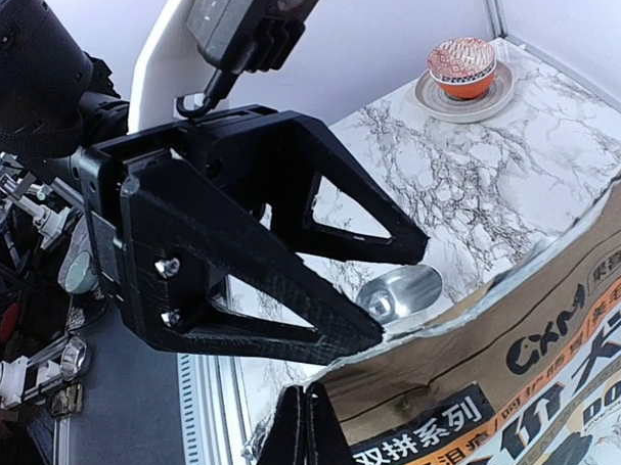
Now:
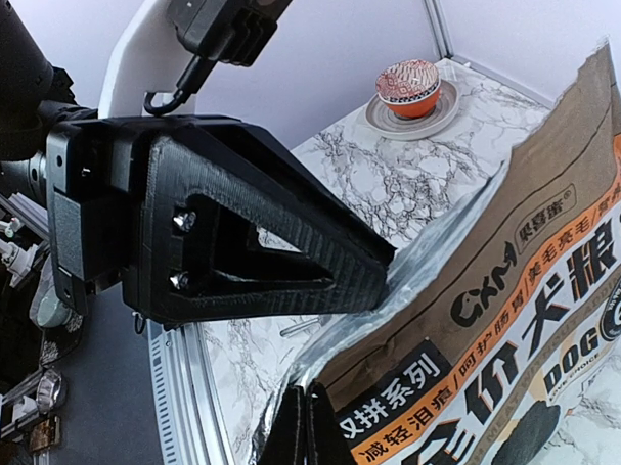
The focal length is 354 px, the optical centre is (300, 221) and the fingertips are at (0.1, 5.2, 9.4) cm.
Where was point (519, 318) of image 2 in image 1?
[573, 359]
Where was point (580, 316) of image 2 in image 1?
out of view
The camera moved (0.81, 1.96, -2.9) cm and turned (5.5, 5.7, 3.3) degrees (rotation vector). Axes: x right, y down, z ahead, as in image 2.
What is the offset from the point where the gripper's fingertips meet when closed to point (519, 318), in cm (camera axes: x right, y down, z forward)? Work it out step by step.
Match in image 1: (573, 359)
Lens distortion: too large to triangulate
Depth by eye ≈ 13.8 cm
Right of the camera ≈ 10.1 cm
Down from the camera ≈ 4.5 cm
From the fingertips = (right, down, depth) − fingertips = (10.1, 4.5, 13.8) − (0.1, 5.2, 9.4) = (10.0, -0.7, 4.4) cm
Would the fingertips close on that exact spot? no
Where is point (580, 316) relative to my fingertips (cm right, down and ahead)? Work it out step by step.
Match in image 1: out of view, so can't triangulate
Depth by eye ≈ 16.4 cm
Right of the camera ≈ 17.2 cm
Down from the camera ≈ 5.8 cm
From the fingertips = (right, down, depth) − fingertips = (17.2, 5.8, 16.4) − (0.1, 5.2, 9.4) = (17.1, 0.6, 7.0) cm
Would the fingertips close on that exact spot? no
